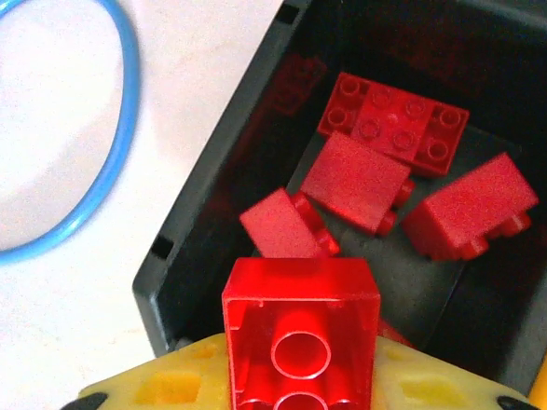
Relative to my fingers, the glossy red brick seen at (357, 182) is on my right.
The up/down offset of the red lego seen at (301, 317) from the tool axis, in the gripper's own frame, is 2.5 cm up.
In the pointing direction, the distance still to close between the jaws and the glossy red brick seen at (357, 182) is 8.0 cm.
